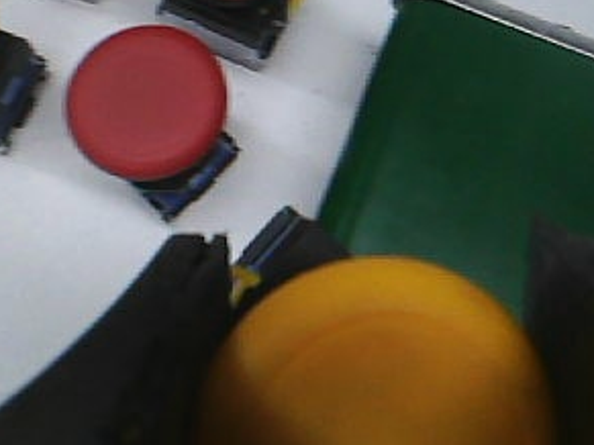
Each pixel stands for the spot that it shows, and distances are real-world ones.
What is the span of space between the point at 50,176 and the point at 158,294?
21.4cm

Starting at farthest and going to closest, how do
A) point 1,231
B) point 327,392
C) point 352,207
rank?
point 1,231
point 352,207
point 327,392

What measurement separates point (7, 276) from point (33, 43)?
7.1 cm

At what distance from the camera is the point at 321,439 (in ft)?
0.339

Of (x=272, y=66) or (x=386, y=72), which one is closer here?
(x=386, y=72)

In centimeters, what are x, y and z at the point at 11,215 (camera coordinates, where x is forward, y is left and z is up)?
(30.9, 8.5, 0.3)

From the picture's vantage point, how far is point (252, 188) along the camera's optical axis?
0.313 m

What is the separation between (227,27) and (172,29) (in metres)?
0.044

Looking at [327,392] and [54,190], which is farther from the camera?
[54,190]

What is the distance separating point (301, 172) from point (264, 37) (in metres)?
0.048

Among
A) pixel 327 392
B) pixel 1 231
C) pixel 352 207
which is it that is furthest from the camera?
pixel 1 231

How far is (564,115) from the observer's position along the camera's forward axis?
251 millimetres

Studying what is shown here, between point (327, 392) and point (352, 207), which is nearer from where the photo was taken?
point (327, 392)

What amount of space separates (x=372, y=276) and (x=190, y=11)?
0.193 meters

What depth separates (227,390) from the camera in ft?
0.353

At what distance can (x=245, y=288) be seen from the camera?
0.531 ft

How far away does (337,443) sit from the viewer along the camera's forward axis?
0.338 feet

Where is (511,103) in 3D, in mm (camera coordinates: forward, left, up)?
(251, -55, 30)

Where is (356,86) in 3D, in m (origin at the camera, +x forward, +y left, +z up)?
(0.319, -0.019, 0.043)

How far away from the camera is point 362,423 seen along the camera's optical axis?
10.3 centimetres

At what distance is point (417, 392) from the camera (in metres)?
0.104

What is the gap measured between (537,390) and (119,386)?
45mm

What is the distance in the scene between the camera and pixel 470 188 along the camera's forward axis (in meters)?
0.248
